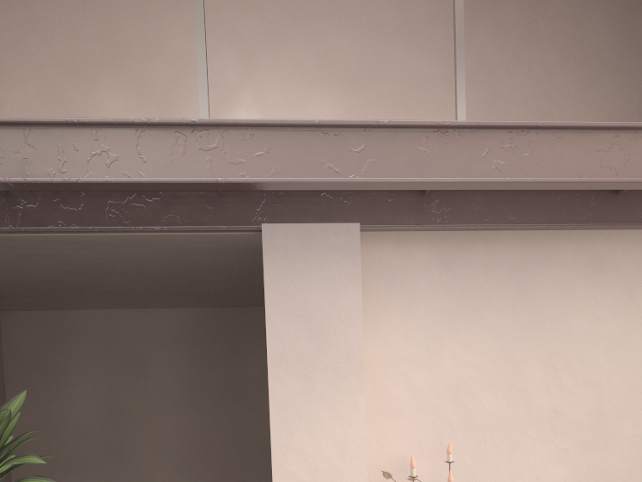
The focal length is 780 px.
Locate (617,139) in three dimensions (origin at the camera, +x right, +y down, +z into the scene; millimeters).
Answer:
(1046, -348, 2905)

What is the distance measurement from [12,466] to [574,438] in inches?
93.8

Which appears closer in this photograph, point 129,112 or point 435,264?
point 435,264

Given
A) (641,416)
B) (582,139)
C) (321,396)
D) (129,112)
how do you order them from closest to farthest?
1. (582,139)
2. (321,396)
3. (641,416)
4. (129,112)

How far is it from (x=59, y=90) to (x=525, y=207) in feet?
10.7

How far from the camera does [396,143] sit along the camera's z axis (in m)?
2.86

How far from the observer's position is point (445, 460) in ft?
10.9

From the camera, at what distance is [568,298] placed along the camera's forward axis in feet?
11.5

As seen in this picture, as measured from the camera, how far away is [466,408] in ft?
11.1

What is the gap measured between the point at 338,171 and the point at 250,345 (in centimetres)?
317

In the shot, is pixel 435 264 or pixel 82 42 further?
pixel 82 42

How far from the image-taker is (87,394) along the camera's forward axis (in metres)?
5.66

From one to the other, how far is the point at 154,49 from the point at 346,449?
3.32 meters

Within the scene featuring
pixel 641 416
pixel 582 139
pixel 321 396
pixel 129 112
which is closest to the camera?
pixel 582 139

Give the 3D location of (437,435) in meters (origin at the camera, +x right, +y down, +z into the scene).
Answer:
(0.51, 0.83, 3.36)

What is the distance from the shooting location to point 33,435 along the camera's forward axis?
5587 millimetres

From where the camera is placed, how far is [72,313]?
5.78 metres

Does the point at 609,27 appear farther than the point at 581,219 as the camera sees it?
Yes

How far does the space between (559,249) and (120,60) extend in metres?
3.23

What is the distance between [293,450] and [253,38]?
3.23m

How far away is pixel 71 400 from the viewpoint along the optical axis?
18.5 feet

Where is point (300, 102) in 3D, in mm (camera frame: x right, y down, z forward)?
(-121, -849, 5539)

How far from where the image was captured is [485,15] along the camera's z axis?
5717 millimetres
